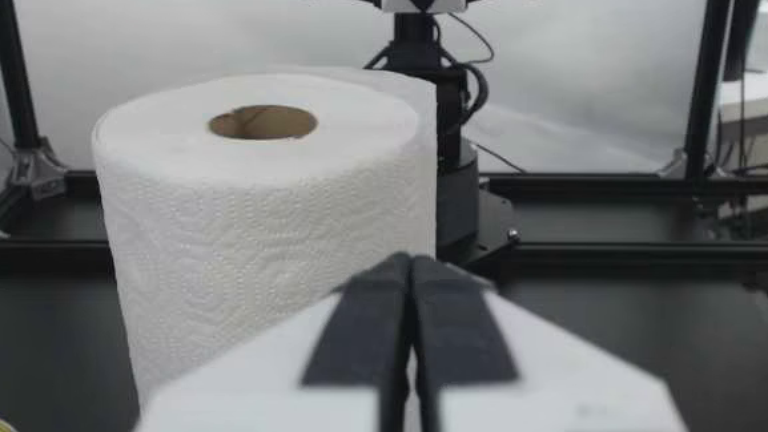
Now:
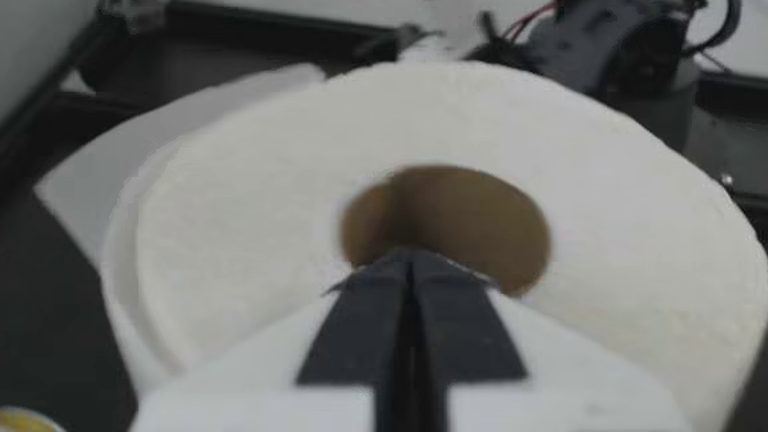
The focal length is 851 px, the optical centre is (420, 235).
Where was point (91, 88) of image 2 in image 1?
[7, 233]
